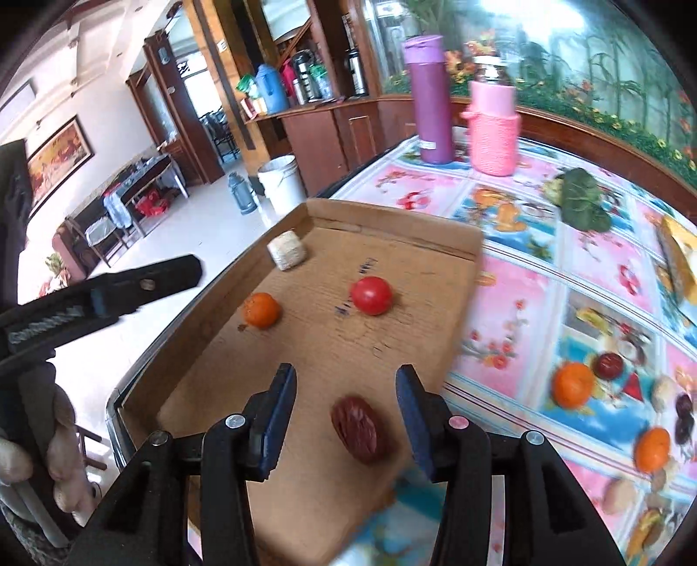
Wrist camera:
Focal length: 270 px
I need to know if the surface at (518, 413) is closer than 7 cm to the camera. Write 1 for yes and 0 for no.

0

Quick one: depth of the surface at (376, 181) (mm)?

374 mm.

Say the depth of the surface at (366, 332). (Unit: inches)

8.2 in.

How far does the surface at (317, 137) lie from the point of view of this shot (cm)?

133.6 cm.

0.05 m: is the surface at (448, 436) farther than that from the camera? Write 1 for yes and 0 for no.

1

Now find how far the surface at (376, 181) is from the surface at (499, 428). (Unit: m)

0.357 m.

